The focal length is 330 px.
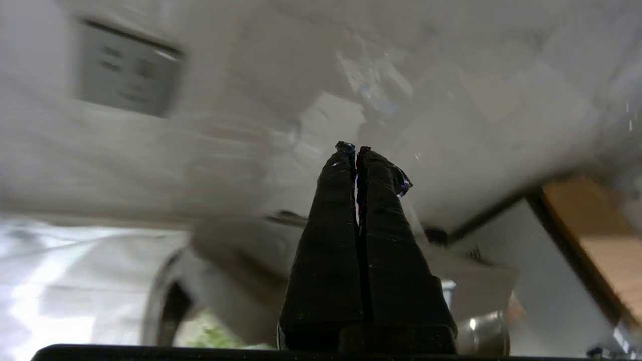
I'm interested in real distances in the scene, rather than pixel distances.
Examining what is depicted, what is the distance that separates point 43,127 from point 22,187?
0.369 feet

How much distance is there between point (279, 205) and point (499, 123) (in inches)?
15.57

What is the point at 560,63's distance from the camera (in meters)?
0.470

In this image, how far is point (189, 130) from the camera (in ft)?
1.307

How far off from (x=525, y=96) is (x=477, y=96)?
0.306 ft

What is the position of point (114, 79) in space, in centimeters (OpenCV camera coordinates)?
(-20.2, -10.3, 32.5)

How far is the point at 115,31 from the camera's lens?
0.959 feet

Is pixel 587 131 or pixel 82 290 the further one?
pixel 587 131

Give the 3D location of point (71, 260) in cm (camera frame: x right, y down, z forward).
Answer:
(-35.1, 10.9, 46.7)

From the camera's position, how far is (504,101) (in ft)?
1.654

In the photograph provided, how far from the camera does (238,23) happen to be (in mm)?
314

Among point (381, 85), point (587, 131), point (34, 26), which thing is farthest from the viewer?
point (587, 131)

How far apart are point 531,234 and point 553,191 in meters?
0.111

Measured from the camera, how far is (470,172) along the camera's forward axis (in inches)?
25.58

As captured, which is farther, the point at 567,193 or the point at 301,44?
the point at 567,193

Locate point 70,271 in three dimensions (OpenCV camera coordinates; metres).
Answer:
(-0.347, 0.122, 0.460)

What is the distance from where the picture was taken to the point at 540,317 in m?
0.682

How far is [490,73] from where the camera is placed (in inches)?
17.73

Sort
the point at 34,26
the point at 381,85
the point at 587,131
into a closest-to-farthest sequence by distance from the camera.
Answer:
the point at 34,26
the point at 381,85
the point at 587,131

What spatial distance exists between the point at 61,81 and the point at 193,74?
119 mm

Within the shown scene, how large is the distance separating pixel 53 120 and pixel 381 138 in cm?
40.4

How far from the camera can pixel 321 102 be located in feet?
1.366

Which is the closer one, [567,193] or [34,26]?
[34,26]
